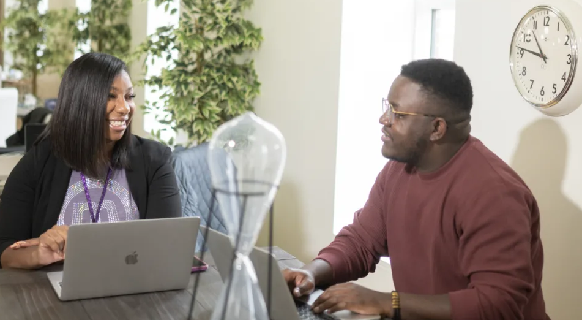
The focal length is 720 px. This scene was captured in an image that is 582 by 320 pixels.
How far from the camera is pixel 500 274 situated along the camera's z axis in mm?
1669

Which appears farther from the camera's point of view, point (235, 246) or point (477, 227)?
point (477, 227)

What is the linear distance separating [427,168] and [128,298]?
2.76ft

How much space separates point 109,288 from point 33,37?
785 centimetres

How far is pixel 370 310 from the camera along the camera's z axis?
1.70m

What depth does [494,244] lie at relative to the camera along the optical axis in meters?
1.69

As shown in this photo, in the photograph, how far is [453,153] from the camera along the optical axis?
1.89 metres

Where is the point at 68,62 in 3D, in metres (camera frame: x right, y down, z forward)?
(-2.76, -1.21, 8.90)

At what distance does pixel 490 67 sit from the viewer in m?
2.55

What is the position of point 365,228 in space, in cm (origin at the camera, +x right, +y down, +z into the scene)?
(22, 20, 215)

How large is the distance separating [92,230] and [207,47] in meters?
2.74

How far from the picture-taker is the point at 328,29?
138 inches

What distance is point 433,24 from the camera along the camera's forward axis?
327cm

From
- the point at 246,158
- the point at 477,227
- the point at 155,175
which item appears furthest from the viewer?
the point at 155,175

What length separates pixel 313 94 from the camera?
368cm

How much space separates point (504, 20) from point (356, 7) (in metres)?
1.05

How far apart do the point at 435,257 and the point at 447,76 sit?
18.4 inches

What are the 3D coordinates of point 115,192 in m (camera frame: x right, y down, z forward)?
(-0.57, 0.11, 2.36)

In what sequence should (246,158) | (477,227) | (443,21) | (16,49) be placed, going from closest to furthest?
(246,158) → (477,227) → (443,21) → (16,49)

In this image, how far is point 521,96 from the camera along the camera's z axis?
2422mm

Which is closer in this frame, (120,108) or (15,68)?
(120,108)

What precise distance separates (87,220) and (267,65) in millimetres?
2060

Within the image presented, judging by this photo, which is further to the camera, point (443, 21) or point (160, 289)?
point (443, 21)
